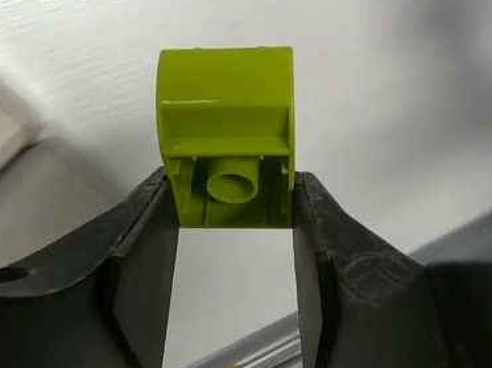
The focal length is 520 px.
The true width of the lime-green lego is 32 mm.
